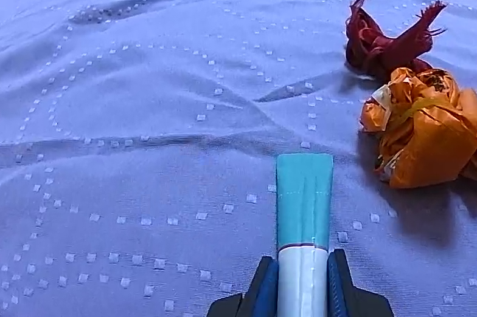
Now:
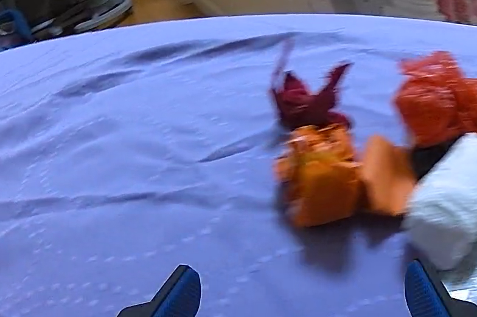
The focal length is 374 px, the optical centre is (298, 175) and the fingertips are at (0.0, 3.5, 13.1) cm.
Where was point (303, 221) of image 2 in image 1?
[402, 181]
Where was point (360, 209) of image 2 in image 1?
[462, 171]
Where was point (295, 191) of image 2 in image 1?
[392, 144]
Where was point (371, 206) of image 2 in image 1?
out of view
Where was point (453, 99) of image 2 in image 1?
out of view
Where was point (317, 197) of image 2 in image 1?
[431, 151]
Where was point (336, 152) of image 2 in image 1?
[449, 100]
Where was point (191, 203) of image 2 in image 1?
[252, 151]
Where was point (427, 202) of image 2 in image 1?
out of view
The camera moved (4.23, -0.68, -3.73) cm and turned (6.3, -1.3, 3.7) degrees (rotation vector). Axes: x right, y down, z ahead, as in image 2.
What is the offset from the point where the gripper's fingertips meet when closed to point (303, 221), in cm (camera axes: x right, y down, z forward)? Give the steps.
Match in image 1: (402, 181)
Lens distortion: small
Without the rotation = (402, 181) rotated by (-6.3, 1.3, -3.7) degrees = (413, 215)
Disparity in x = 413 - 303 = 110 px
Pixels from centre = 413 - 298 = 115 px
Depth = (focal length * move right - pixels from centre * move ahead) / disparity = (374 * 4.23 - 115 * (-3.73)) / 110 = (1582.02 - (-428.95)) / 110 = 2010.97 / 110 = 18.3 cm
Right of the camera = (x - centre x) * depth / focal length = (303 - 298) * 18.3 / 374 = 0.2 cm
Down from the camera = (y - centre y) * depth / focal length = (221 - 175) * 18.3 / 374 = 2.3 cm
From the fingertips = (right, down, depth) - fingertips = (0.2, 2.3, 18.3) - (0.0, 3.5, 13.1) = (0.2, -1.2, 5.2) cm
Between the fingers? no
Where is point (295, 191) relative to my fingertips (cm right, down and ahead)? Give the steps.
Match in image 1: (392, 144)
Lens distortion: small
Without the rotation = (392, 144) rotated by (-6.3, 1.3, -3.7) degrees = (400, 179)
Disparity in x = 400 - 295 = 105 px
Pixels from centre = 400 - 298 = 102 px
Depth = (focal length * move right - pixels from centre * move ahead) / disparity = (374 * 4.23 - 102 * (-3.73)) / 105 = (1582.02 - (-380.46)) / 105 = 1962.48 / 105 = 18.7 cm
Right of the camera = (x - centre x) * depth / focal length = (295 - 298) * 18.7 / 374 = -0.1 cm
Down from the camera = (y - centre y) * depth / focal length = (191 - 175) * 18.7 / 374 = 0.8 cm
From the fingertips = (right, down, depth) - fingertips = (-0.1, 0.8, 18.7) - (0.0, 3.5, 13.1) = (-0.1, -2.7, 5.6) cm
Between the fingers? no
